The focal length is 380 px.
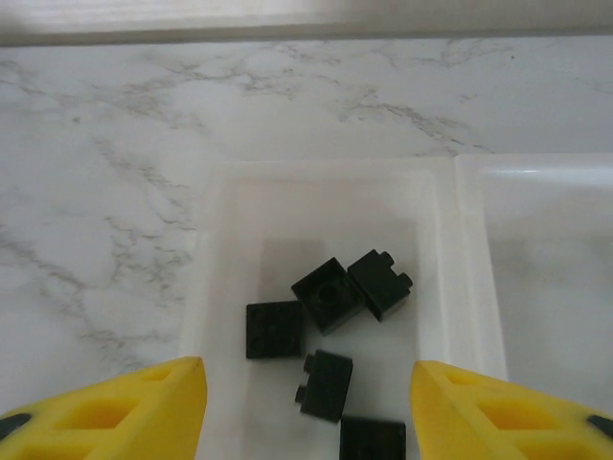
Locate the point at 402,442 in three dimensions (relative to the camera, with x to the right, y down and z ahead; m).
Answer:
(0.046, 0.100, 0.179)

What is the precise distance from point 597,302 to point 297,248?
7.10 inches

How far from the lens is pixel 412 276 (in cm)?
23.3

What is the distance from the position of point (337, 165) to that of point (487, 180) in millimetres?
70

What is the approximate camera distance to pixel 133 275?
0.26m

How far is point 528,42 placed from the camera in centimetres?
30.4

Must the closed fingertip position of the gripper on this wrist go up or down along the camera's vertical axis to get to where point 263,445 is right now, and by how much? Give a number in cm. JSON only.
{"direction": "down", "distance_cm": 8.2}

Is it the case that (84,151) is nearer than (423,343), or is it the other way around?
(423,343)

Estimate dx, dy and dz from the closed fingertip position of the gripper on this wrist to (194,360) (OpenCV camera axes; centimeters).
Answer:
(-2.6, -0.7, -0.6)

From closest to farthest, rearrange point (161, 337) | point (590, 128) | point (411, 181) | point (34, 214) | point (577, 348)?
point (411, 181)
point (577, 348)
point (161, 337)
point (590, 128)
point (34, 214)

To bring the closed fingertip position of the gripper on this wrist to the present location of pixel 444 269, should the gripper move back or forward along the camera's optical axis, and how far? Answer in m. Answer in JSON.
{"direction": "forward", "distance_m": 0.066}

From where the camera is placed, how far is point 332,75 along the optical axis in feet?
1.03

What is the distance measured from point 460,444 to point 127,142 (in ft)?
1.06

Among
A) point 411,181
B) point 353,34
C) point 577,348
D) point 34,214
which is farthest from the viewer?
point 353,34

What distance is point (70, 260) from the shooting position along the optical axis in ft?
0.90

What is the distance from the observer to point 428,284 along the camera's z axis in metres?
0.18

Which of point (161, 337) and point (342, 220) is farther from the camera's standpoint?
point (161, 337)

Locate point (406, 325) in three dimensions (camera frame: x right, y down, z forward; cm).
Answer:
(6.0, 5.5, 22.4)

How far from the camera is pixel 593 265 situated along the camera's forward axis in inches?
8.80

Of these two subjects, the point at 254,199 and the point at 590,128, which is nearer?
the point at 254,199

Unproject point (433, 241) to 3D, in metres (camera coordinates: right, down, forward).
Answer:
(0.058, 0.004, 0.171)

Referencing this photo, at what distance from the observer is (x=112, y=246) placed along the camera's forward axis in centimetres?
27.4

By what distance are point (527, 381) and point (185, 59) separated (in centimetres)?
36.2

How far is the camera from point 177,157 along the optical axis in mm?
299

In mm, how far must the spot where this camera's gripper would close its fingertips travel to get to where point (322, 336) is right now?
137

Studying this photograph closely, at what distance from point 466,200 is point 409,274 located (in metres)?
0.08

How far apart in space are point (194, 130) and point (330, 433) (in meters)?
0.24
